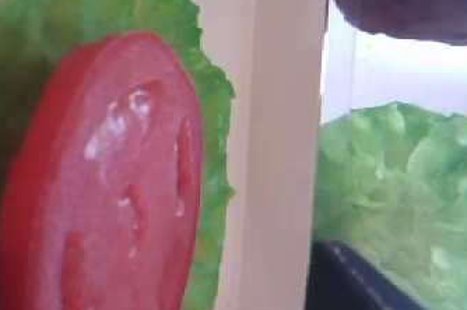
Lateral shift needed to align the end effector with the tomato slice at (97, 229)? 10 mm left, more or less.
